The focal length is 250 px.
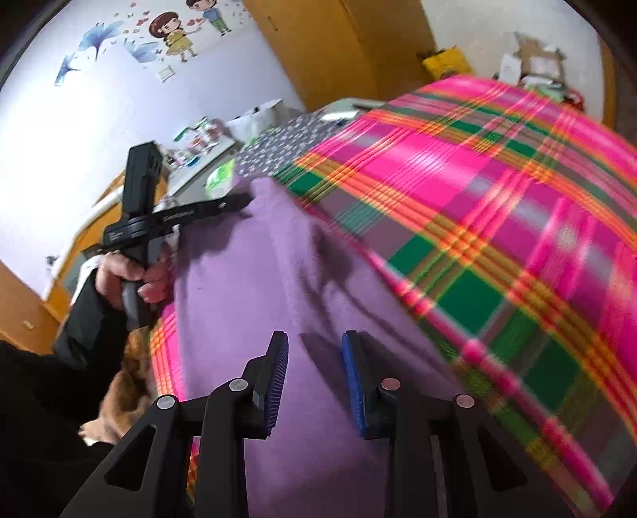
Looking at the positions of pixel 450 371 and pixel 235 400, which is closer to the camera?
pixel 235 400

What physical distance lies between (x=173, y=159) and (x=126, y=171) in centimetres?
131.2

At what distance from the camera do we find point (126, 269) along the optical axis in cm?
20.5

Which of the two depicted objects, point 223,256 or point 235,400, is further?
point 223,256

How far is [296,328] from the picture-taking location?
0.161 metres

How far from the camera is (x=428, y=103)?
0.926ft

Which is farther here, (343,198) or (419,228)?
(343,198)

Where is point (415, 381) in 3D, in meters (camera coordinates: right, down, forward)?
(0.051, 0.057, 0.114)

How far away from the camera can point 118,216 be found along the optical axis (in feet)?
3.559

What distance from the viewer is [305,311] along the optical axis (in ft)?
0.520

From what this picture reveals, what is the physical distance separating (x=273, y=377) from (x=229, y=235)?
20.3 cm

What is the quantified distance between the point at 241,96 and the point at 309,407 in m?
1.706

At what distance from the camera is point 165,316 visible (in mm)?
253

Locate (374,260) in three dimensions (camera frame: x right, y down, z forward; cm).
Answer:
(4.2, -1.0, 17.9)

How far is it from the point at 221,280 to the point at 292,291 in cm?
9.3

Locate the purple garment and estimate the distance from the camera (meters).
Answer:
(247, 319), 0.189 meters

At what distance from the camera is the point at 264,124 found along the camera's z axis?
118.6 centimetres

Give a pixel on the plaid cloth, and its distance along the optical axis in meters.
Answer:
[498,219], 0.150 meters

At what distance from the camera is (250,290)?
202mm
